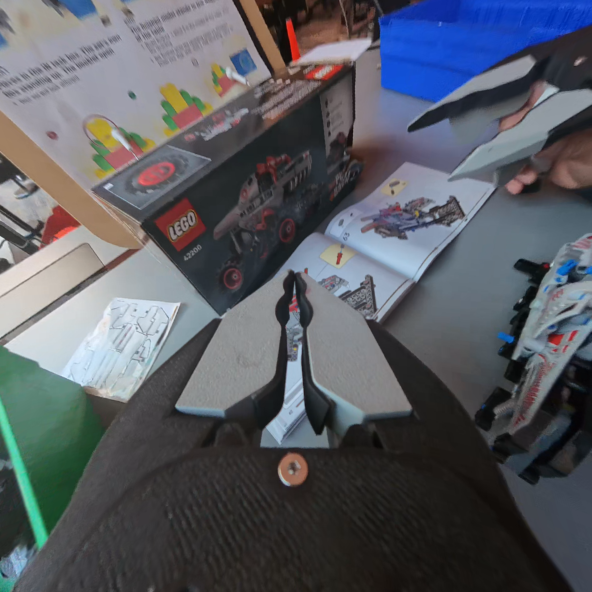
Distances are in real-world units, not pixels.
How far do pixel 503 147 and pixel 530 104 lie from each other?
9.1 cm

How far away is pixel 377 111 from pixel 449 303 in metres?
0.440

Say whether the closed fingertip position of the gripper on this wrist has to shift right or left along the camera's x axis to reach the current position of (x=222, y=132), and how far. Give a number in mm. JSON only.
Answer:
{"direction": "left", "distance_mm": 65}

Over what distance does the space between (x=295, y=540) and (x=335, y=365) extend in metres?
0.042

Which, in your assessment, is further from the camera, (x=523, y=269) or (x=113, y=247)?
(x=113, y=247)

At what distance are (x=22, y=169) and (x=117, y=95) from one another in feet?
0.376

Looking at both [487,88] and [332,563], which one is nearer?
[332,563]

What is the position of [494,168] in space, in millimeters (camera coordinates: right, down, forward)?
(161, -103, 201)

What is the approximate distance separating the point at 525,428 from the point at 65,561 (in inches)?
7.41

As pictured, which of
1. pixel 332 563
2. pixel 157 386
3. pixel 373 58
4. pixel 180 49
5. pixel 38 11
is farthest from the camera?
pixel 373 58

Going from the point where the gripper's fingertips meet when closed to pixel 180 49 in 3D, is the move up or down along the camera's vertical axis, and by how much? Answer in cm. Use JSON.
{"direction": "up", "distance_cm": 26.1}

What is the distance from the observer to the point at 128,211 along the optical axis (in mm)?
175

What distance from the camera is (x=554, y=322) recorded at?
0.136 m

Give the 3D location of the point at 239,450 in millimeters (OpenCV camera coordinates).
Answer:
(-12, 33, 53)

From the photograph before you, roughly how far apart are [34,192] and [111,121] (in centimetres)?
340.0

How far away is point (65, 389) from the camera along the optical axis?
0.231 metres

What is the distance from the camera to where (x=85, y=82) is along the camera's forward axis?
0.238m

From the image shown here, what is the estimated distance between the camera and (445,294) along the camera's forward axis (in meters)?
0.248

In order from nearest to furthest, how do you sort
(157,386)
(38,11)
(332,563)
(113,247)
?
1. (332,563)
2. (157,386)
3. (38,11)
4. (113,247)

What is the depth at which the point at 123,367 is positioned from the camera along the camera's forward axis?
27.1 centimetres

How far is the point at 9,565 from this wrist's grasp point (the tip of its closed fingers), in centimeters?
30.0

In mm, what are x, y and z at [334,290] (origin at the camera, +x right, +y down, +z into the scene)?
(40, -6, 257)

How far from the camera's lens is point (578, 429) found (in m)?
0.125

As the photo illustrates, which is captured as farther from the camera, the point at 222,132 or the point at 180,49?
the point at 180,49

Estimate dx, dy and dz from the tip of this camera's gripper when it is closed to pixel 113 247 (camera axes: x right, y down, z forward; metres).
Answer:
(-0.294, -0.063, 0.247)

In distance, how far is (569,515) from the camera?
0.152 metres

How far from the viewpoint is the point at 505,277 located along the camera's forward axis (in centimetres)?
24.6
